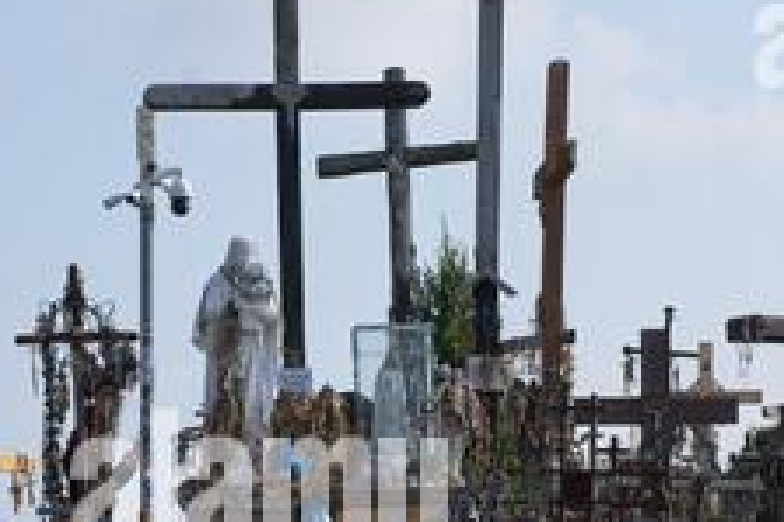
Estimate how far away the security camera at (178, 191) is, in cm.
2203.1
